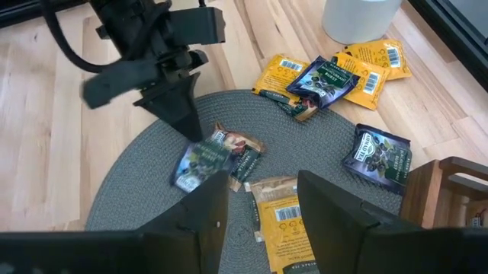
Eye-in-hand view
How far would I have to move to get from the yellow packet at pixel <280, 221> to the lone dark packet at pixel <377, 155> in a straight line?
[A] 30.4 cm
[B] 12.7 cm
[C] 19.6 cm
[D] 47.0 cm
B
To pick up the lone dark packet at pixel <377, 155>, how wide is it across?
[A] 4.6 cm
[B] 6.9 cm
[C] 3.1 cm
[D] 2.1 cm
B
